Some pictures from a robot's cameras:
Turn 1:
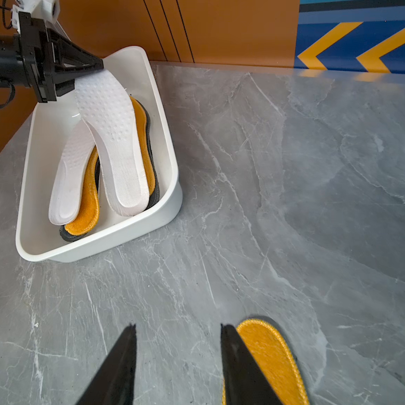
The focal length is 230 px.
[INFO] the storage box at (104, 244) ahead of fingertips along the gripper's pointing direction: 19.8 centimeters.
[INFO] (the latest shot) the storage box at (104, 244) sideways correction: Left 10.2 centimeters.
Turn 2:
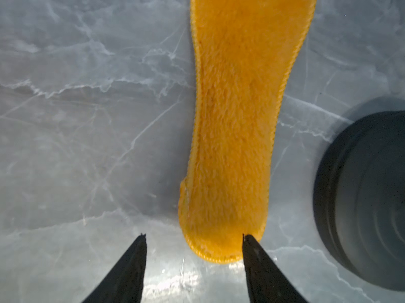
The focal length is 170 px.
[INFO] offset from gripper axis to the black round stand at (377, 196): Right 11.8 centimeters, then up 1.2 centimeters.
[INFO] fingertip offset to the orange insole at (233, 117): Right 2.3 centimeters, then up 5.6 centimeters, then forward 4.1 centimeters.
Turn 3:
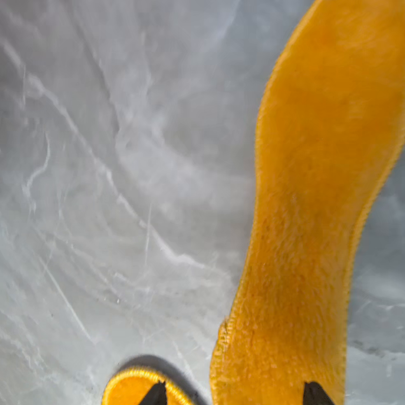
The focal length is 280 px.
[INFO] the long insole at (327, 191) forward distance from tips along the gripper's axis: 8.4 centimeters.
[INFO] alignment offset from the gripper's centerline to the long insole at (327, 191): Right 4.9 centimeters, then up 4.3 centimeters.
